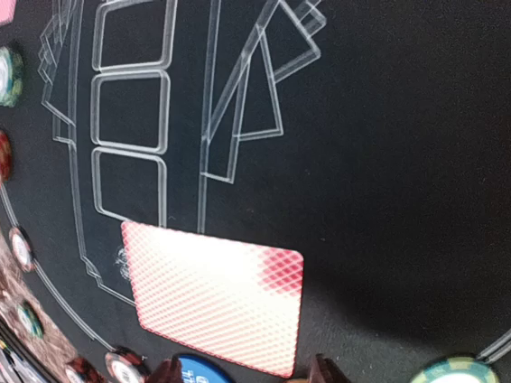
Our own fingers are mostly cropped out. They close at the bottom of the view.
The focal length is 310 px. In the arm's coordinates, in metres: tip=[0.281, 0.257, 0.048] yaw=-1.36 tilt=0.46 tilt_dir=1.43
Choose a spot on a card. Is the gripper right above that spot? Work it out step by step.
Card: at (213, 293)
Going straight down, the gripper lands at: (278, 324)
Offset right in the image ≈ -0.030 m
Offset up in the image ≈ 0.008 m
Image right, in the arm's axes = (cos(yaw), sin(yaw)) = (cos(-1.36), sin(-1.36)) = (0.209, -0.978)
Image up, in the arm's axes = (-sin(yaw), cos(yaw)) = (0.978, 0.209)
Move = offset right * image right + offset up * image up = -0.030 * (0.209, -0.978) + 0.008 * (0.978, 0.209) = (0.002, 0.031) m
Goal = tip + move = (0.281, 0.257) + (0.002, 0.031) = (0.283, 0.288) m
Distance to move = sqrt(0.002^2 + 0.031^2) = 0.031 m
Lined up (within 0.02 m)? 0.031 >= 0.02, so no
